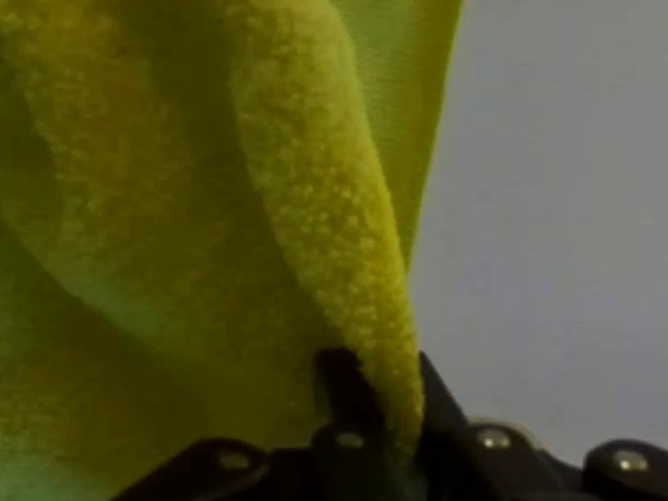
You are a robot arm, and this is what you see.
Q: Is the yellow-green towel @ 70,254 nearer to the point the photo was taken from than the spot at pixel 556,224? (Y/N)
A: Y.
